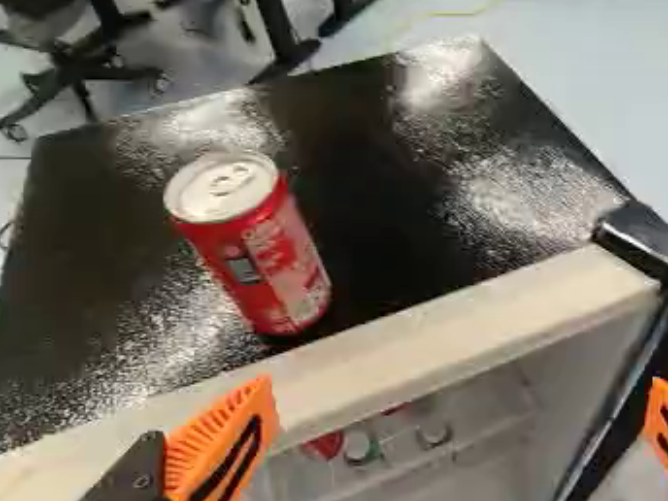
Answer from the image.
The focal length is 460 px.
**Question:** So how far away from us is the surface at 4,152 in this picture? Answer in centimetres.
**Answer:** 221.4 centimetres.

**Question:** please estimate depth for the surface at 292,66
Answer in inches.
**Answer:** 90.4 inches.

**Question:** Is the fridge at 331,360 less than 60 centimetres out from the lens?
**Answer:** Yes.

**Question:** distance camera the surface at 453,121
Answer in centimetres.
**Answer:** 43.9 centimetres.

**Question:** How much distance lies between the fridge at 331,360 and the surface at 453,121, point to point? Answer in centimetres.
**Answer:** 26.5 centimetres.

